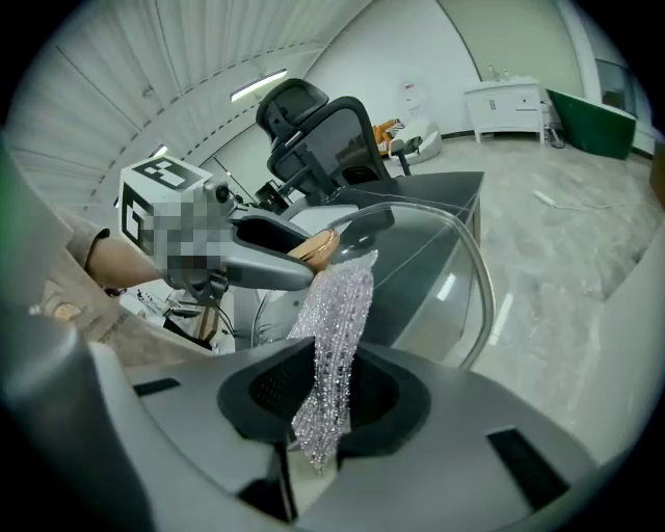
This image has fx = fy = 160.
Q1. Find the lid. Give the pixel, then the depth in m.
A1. (436,259), 0.138 m

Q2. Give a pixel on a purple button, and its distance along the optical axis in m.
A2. No purple button in view, so I can't say.

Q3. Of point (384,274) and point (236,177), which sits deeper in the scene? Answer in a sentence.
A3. It's point (236,177).

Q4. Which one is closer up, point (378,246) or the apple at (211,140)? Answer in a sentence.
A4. This photo doesn't show any apple.

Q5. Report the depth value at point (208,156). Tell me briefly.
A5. 2.623 m, roughly.

